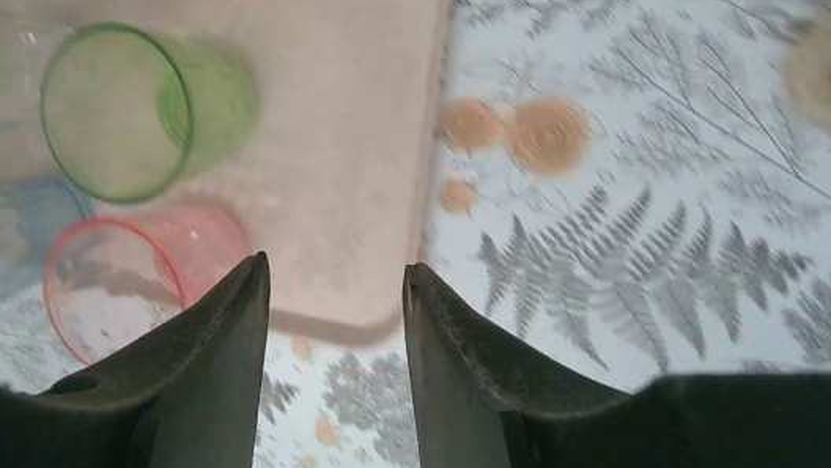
The gripper's maximum opening is 0.2 metres. Is the green translucent plastic tumbler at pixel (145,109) too wide to go between the fingers?
A) No
B) Yes
A) No
From the tray at pixel (337,35), in which camera directions and by how much does the green translucent plastic tumbler at pixel (145,109) lie? Left/right, up/down, forward/back please.
A) left 0.10 metres / down 0.04 metres / back 0.01 metres
B) left 0.10 metres / up 0.04 metres / back 0.01 metres
C) right 0.10 metres / down 0.04 metres / back 0.01 metres
D) right 0.10 metres / up 0.04 metres / back 0.01 metres
A) left 0.10 metres / down 0.04 metres / back 0.01 metres
